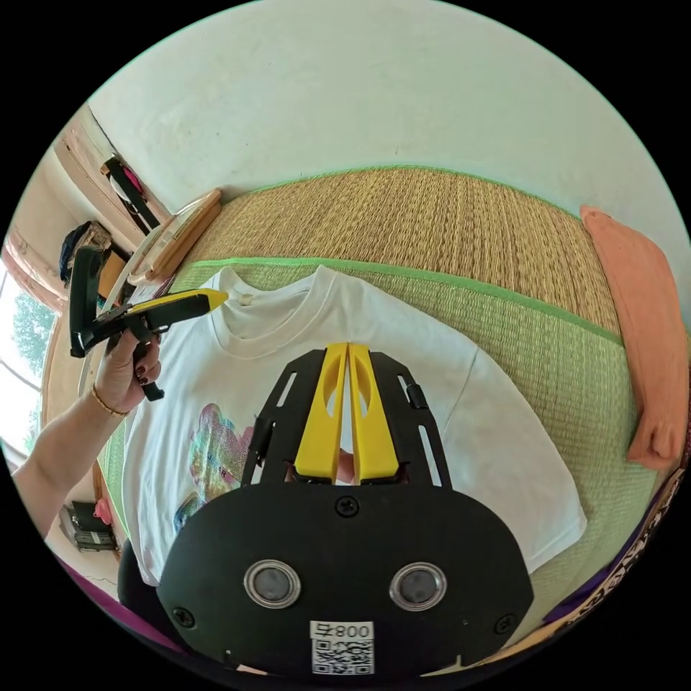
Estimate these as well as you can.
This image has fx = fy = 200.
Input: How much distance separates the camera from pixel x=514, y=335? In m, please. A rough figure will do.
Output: About 0.15 meters.
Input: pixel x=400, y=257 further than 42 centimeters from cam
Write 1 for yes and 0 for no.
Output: 0
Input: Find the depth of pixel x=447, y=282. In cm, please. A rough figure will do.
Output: About 18 centimeters.
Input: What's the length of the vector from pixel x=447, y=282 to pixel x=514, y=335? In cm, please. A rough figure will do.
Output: About 8 centimeters.
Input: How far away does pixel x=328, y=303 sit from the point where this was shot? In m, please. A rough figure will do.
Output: About 0.20 meters.
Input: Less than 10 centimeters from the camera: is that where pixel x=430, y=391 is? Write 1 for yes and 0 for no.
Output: 0
